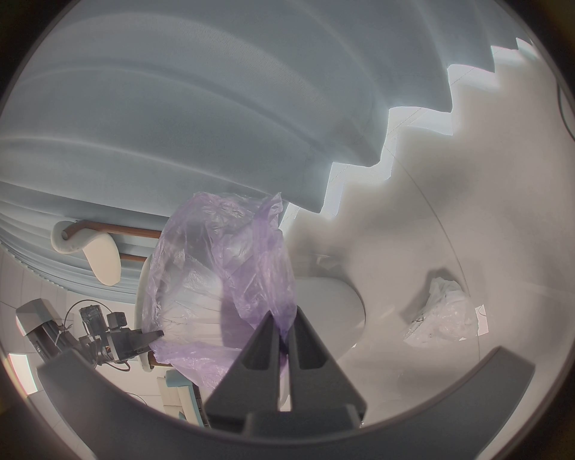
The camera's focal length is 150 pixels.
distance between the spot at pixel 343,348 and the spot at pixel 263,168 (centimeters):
36
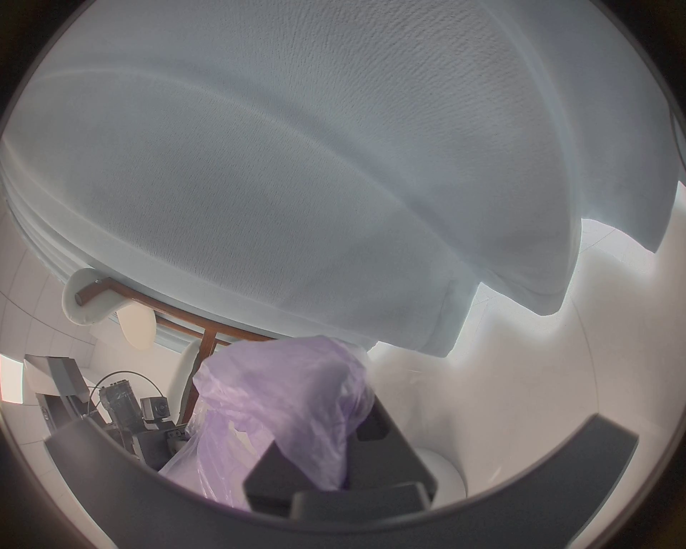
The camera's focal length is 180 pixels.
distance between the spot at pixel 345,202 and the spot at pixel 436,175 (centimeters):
7
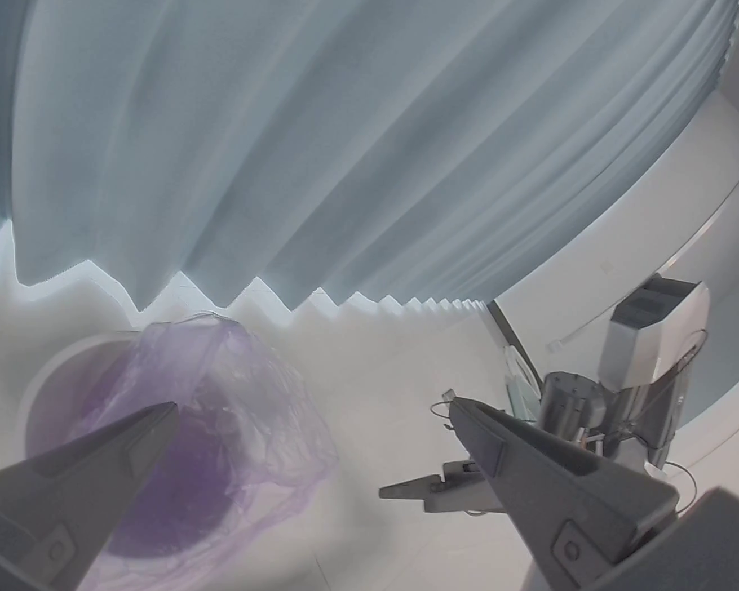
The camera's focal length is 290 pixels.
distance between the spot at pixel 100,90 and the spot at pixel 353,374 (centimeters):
82
